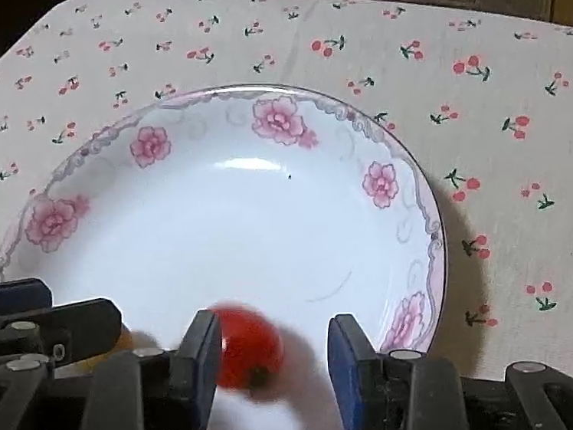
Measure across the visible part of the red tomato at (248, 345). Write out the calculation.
Physical size ≈ 3.0 cm
Opposite edges: (245, 308), (252, 389)
Apparent size = √((252 - 245)² + (389 - 308)²) = 81 px
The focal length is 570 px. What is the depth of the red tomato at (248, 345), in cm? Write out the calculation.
Distance from the camera = focal length · physical size / apparent size = 570 · 3.0 / 81 = 21.1 cm
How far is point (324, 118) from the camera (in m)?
0.242
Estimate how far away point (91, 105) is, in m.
0.340
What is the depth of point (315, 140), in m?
0.247
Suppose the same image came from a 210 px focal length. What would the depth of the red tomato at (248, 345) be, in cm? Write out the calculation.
Distance from the camera = focal length · physical size / apparent size = 210 · 3.0 / 81 = 7.8 cm
